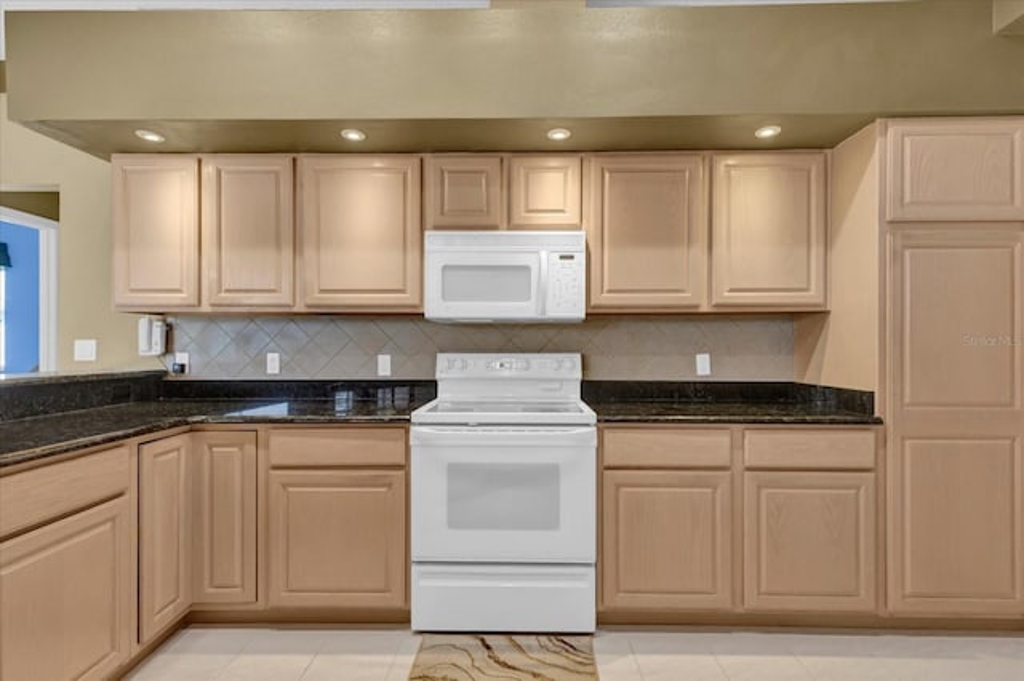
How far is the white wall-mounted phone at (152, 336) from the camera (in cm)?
293.2
